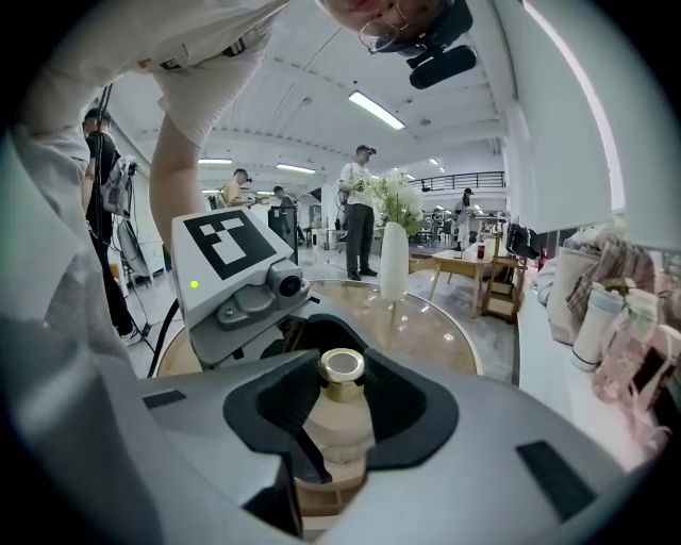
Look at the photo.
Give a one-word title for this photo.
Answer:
Workshop
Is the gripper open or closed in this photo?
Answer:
The gripper is open, with a gap between its black jaws.
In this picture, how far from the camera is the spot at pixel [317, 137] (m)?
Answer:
~3.21 meters
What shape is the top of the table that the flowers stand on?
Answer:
Round
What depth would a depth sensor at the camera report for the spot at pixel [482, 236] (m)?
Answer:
~2.71 meters
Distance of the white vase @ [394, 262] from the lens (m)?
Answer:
~0.41 meters
